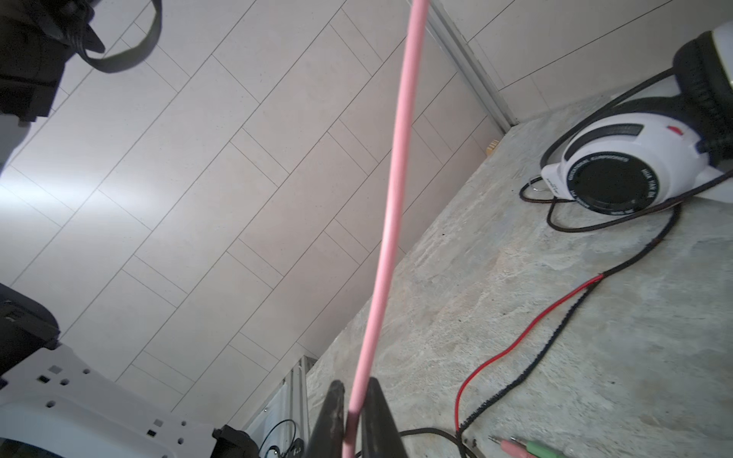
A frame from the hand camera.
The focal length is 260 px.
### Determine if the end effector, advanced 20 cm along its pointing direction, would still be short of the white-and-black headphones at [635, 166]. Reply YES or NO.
NO

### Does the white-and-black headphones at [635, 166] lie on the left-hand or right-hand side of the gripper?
right

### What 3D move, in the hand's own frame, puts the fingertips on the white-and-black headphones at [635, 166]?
23.8 cm to the right, 4.7 cm up, 15.6 cm forward

